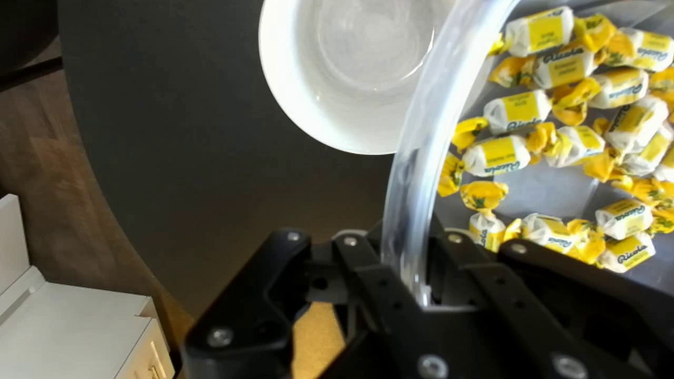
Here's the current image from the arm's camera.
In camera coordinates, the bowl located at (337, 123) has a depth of 329mm.
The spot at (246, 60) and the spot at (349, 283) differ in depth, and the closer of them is the spot at (349, 283).
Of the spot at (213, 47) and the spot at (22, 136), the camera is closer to the spot at (213, 47).
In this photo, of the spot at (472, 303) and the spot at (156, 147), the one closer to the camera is the spot at (472, 303).
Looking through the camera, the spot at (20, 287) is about 1548mm away.
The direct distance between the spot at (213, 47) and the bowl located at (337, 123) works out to 146mm.
